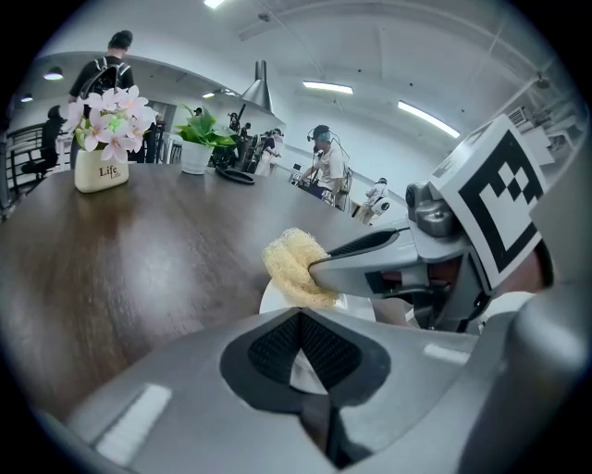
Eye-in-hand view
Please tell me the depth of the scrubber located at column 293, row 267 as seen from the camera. 12.7 centimetres
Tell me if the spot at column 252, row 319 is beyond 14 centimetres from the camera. no
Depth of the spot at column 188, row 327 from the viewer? 7.5 centimetres
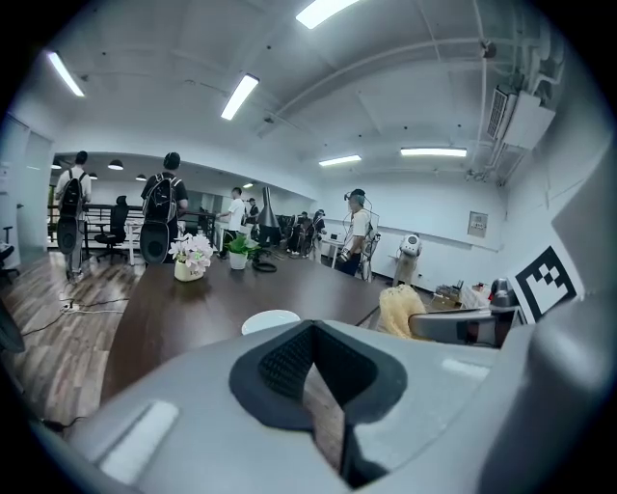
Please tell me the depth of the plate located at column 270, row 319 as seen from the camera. 39.0 centimetres
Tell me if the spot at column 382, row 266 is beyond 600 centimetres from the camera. no
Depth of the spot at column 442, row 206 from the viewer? 270.5 centimetres
